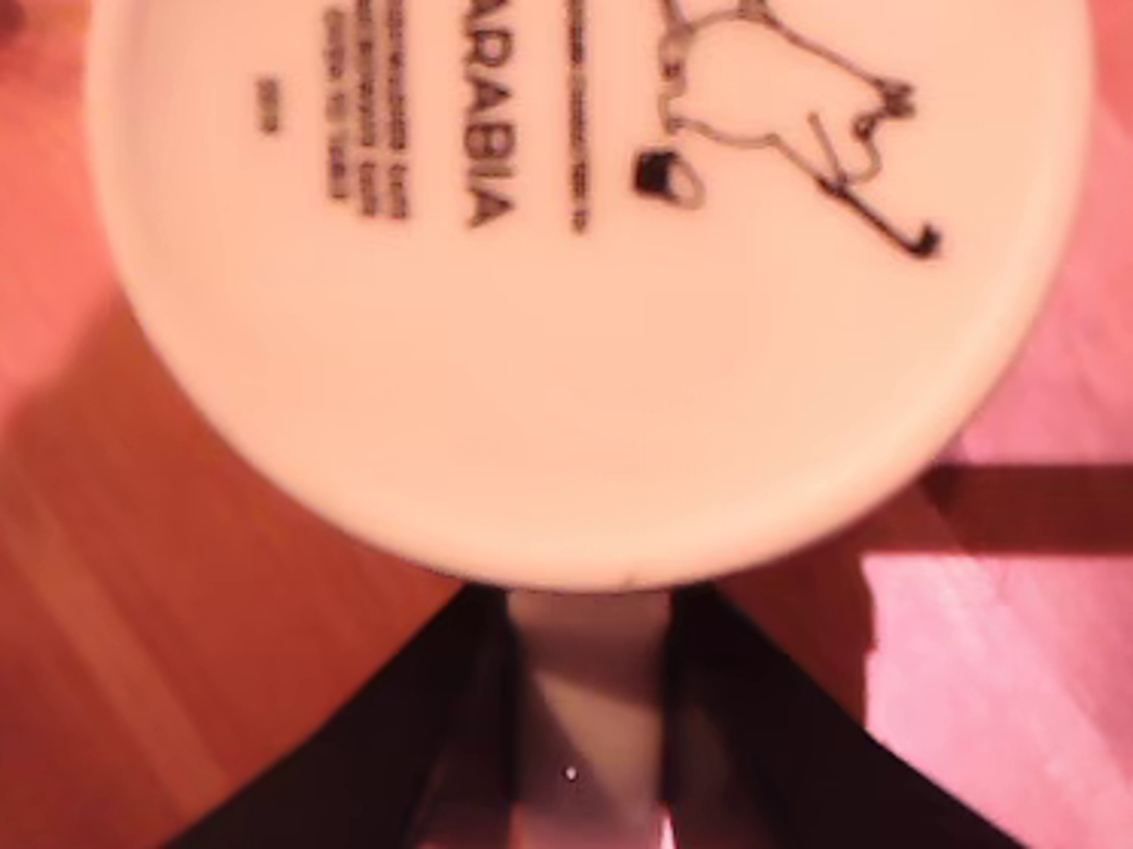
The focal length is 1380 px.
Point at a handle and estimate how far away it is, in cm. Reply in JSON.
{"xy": [589, 646], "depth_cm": 11.2}
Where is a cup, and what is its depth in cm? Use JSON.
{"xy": [589, 86], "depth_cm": 9.6}
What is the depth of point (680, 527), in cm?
9.3
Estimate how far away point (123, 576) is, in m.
0.17
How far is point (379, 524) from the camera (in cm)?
9.4
